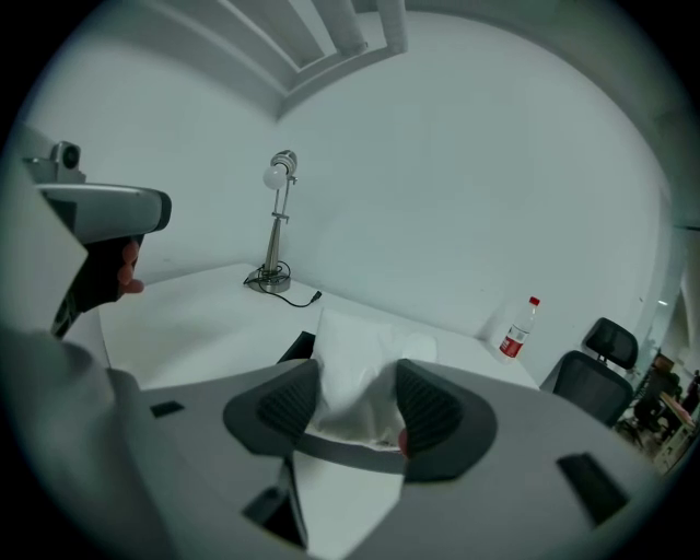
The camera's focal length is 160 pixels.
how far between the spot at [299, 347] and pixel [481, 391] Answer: 206 mm.
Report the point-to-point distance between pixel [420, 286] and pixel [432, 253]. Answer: 115 mm.
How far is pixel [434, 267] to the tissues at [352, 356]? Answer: 483 mm.
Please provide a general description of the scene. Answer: The wide-angle view shows a white table in the corner of a room with plain, pale walls. A metallic lamp and a clear container with a red cap stand towards the back, while a soft white item is in front of the camera between two dark gripper jaws. A hand holding a grey and black device is visible on the left, and a dark chair is on the right.
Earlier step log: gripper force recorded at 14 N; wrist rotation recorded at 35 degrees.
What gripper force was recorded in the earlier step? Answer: The recorded gripper force was 14 N.
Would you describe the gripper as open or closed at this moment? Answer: The gripper is partly open, with its jaws apart on either side of a white item.
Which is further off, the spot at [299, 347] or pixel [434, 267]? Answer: Pixel [434, 267].
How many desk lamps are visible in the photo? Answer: There is one desk lamp in the photo.
